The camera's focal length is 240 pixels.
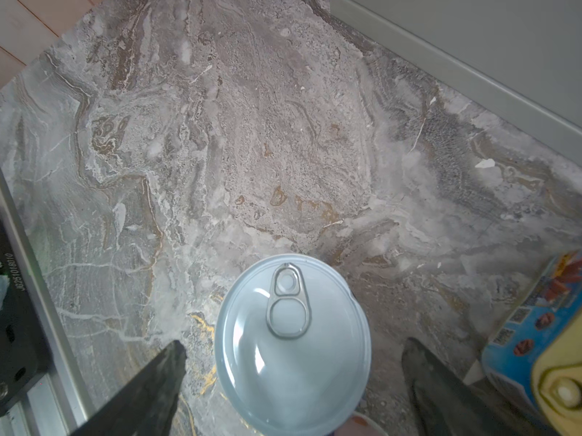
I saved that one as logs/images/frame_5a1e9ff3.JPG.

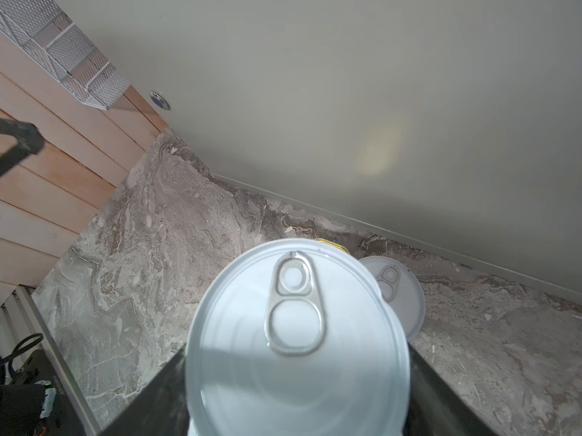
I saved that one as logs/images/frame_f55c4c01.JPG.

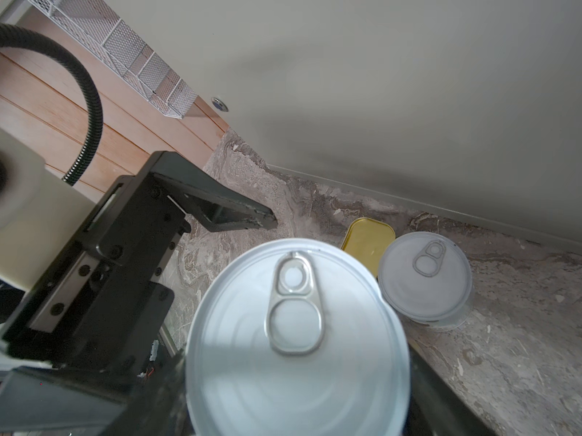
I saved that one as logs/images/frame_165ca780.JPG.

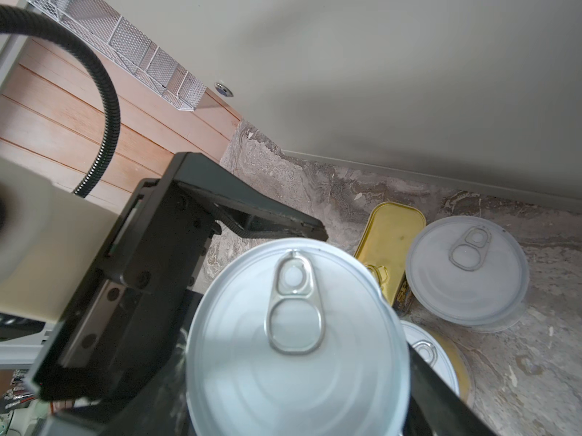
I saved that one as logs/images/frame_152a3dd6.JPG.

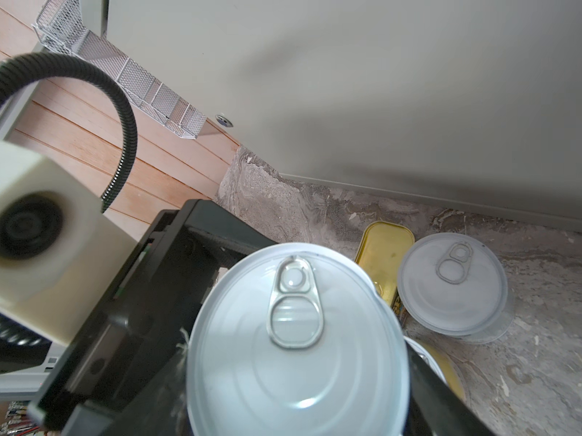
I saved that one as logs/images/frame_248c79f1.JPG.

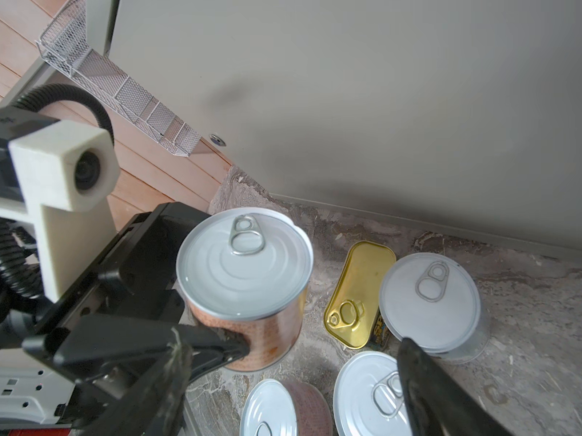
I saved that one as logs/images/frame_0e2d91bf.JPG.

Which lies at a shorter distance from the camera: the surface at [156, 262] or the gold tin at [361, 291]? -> the surface at [156, 262]
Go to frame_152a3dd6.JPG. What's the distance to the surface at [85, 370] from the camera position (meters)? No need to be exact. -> 0.11 m
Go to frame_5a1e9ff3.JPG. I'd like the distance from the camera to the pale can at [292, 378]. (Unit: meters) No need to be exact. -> 0.11 m
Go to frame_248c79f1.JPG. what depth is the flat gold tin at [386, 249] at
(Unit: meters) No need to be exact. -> 0.25 m
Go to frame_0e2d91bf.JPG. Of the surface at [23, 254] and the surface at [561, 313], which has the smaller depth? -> the surface at [23, 254]
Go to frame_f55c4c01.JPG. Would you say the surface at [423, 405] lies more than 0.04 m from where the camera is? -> yes
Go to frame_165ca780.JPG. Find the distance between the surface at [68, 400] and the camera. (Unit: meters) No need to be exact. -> 0.10 m
